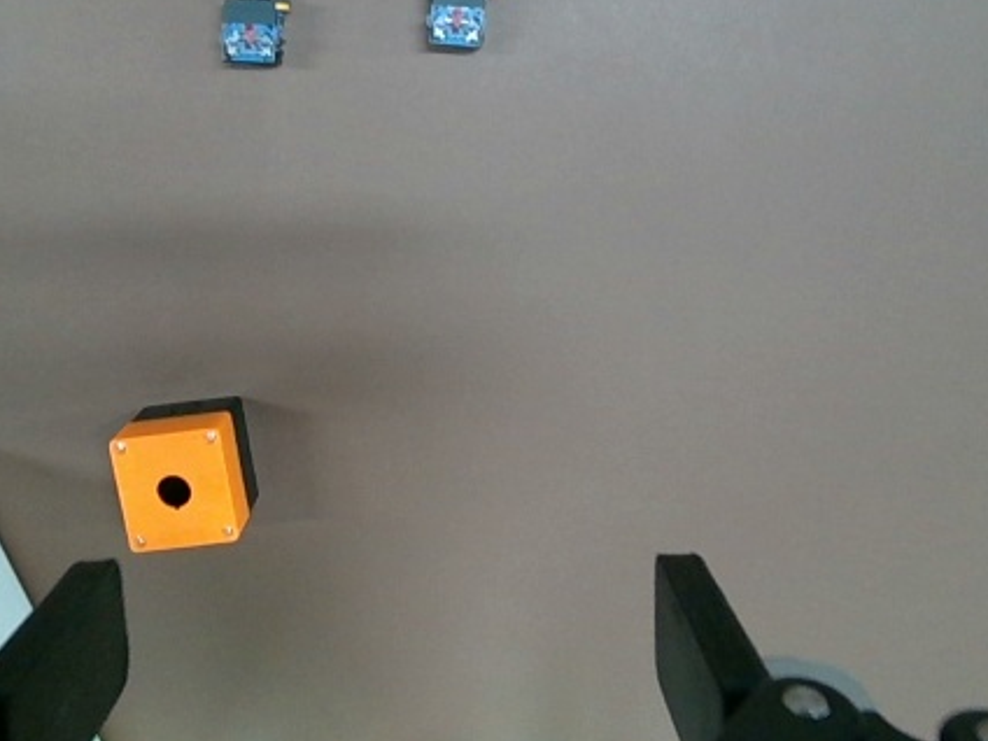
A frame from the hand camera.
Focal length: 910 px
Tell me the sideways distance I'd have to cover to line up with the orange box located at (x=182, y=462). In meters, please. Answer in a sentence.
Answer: The sideways correction needed to align the end effector with the orange box located at (x=182, y=462) is 0.157 m left.
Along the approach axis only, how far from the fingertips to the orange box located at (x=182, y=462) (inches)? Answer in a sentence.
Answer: Looking down the gripper's axis, the fingertips are behind the orange box located at (x=182, y=462) by 15.8 in.
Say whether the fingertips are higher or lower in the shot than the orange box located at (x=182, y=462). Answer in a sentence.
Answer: The fingertips are lower in the shot.
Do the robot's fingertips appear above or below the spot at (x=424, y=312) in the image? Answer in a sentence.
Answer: The robot's fingertips appear below the spot at (x=424, y=312) in the image.
